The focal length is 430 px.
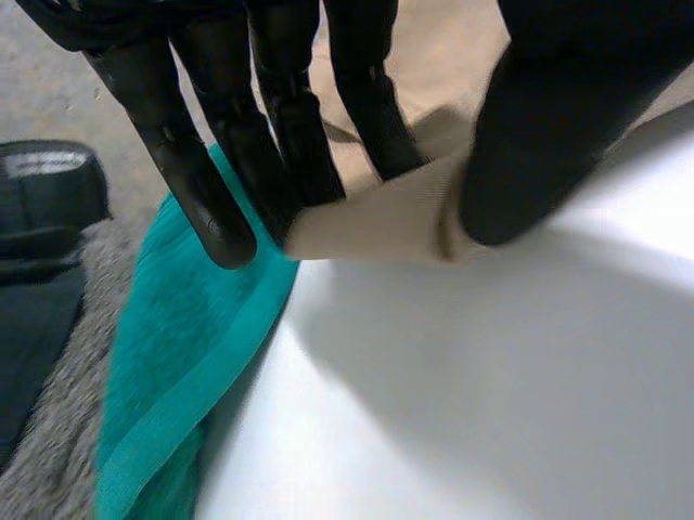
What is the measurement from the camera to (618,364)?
0.320ft

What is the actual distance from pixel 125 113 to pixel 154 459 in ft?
1.455

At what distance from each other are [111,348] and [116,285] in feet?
0.119

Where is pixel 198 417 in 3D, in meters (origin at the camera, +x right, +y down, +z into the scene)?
(-0.058, 0.060, 0.164)

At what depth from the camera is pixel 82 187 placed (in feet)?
1.032

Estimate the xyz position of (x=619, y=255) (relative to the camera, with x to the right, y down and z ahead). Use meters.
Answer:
(0.073, -0.002, 0.113)

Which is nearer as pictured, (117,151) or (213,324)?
(213,324)

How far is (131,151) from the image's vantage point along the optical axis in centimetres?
49.0

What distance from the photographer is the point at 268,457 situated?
146 mm

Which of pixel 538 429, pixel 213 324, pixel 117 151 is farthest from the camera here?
pixel 117 151

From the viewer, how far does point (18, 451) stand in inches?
6.41

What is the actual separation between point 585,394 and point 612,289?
3.0 cm

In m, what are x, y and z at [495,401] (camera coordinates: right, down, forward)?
(0.038, 0.036, 0.111)

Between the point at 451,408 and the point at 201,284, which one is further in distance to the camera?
the point at 201,284

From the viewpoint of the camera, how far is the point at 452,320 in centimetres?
13.5

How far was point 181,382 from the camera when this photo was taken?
172mm

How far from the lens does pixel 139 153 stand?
494 mm

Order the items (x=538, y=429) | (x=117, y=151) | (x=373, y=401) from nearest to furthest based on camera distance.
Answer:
1. (x=538, y=429)
2. (x=373, y=401)
3. (x=117, y=151)

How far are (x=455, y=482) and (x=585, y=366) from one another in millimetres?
42

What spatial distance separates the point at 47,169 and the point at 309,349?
1.052 ft

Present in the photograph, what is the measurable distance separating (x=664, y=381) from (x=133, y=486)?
0.518 feet

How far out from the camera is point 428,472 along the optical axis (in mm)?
111

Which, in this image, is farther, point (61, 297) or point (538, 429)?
point (61, 297)
